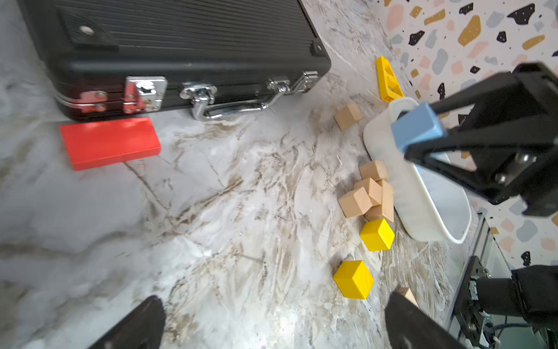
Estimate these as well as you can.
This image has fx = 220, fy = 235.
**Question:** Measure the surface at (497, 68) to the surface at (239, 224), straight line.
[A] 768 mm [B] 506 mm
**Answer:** A

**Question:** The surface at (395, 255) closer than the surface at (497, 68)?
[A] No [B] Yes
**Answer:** B

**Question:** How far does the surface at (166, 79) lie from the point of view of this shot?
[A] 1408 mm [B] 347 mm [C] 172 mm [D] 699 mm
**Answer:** C

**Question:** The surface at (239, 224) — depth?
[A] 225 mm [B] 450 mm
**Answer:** A

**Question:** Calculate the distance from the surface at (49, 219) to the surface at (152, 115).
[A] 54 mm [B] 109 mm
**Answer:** B

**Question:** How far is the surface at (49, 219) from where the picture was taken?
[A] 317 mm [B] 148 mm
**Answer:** B

